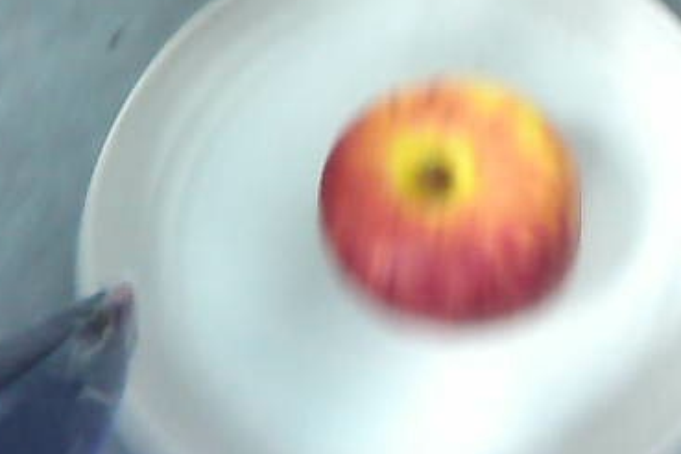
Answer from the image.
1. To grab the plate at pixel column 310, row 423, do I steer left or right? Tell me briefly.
My answer: left.
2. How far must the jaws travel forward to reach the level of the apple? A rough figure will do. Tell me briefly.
7 centimeters along the approach axis.
